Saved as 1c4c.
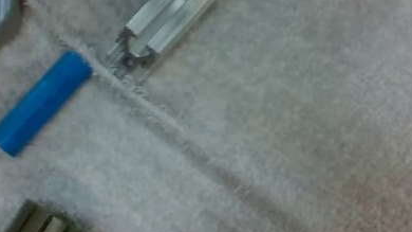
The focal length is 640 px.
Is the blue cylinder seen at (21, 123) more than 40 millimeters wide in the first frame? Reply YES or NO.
NO.
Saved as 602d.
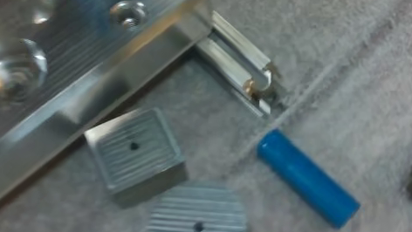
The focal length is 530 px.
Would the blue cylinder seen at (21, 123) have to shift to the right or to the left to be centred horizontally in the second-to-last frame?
right
